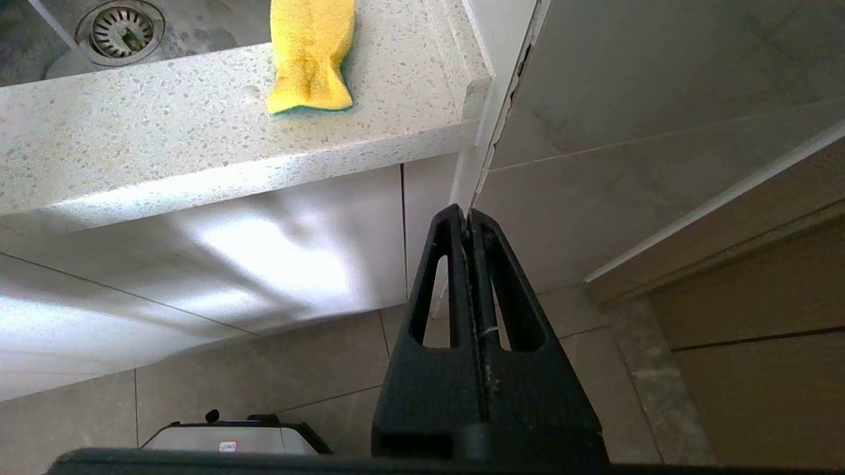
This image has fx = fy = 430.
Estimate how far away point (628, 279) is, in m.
1.085
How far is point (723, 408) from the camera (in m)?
1.012
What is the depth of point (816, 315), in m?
0.688
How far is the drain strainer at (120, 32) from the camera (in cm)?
61.7
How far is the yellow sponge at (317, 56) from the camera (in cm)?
30.7
